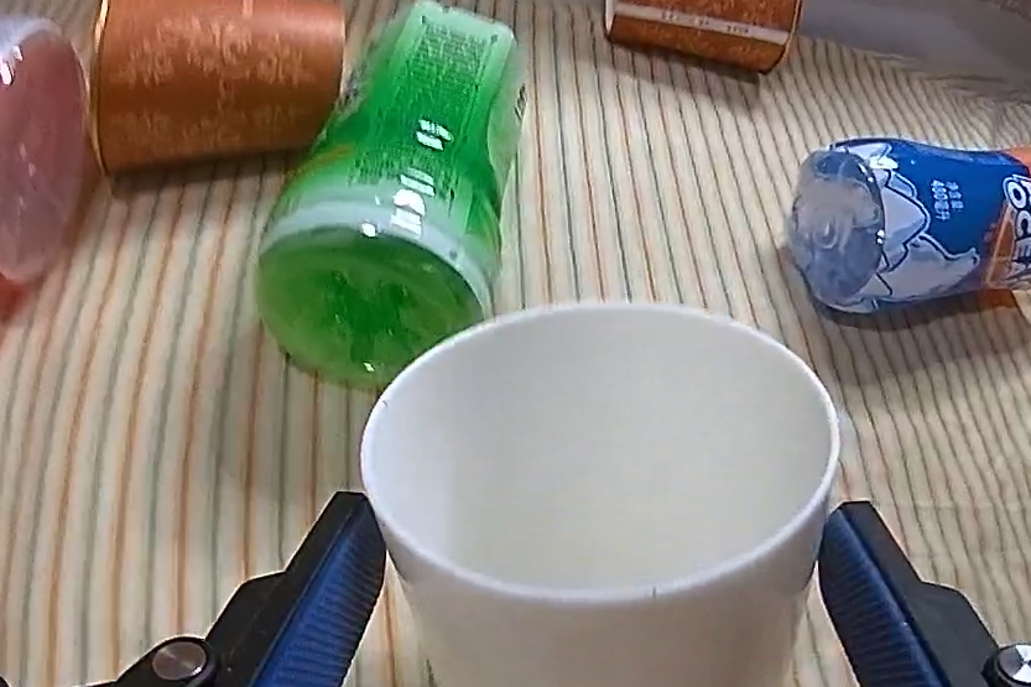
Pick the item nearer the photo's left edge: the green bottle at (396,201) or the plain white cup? The green bottle.
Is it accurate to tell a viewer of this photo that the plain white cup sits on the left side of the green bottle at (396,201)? No.
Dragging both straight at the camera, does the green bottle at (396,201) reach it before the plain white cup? No.
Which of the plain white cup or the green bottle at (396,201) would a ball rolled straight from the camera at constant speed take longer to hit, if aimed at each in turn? The green bottle.
